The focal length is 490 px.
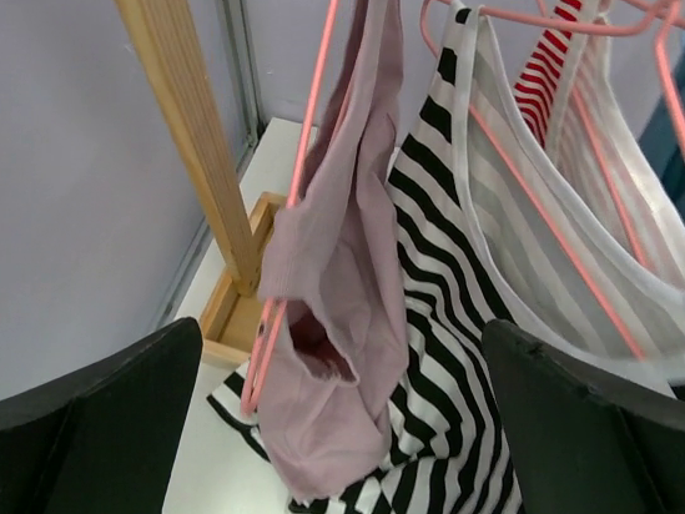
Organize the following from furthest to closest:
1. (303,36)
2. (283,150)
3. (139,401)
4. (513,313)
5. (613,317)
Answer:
(283,150) → (303,36) → (513,313) → (613,317) → (139,401)

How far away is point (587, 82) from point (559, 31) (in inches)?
1.62

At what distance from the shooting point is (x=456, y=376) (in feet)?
1.607

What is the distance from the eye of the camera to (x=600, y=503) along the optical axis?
8.1cm

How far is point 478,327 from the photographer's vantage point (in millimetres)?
408

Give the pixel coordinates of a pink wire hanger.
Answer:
[311, 114]

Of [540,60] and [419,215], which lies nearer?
[540,60]

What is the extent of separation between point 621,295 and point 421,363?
27.2 cm

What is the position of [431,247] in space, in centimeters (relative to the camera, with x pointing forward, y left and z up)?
(43.3, -7.9, 0.8)

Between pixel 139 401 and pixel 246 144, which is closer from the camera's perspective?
pixel 139 401

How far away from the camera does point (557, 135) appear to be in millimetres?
350

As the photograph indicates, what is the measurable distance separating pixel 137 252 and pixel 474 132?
43.1cm

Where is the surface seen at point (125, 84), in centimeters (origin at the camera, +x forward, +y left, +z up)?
(48.3, 21.4, 17.0)

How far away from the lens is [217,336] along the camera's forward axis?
0.606 metres

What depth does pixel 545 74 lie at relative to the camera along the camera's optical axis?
35.2cm

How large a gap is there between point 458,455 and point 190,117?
1.278 ft

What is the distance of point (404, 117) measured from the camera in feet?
2.415

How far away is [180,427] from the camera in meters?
0.127
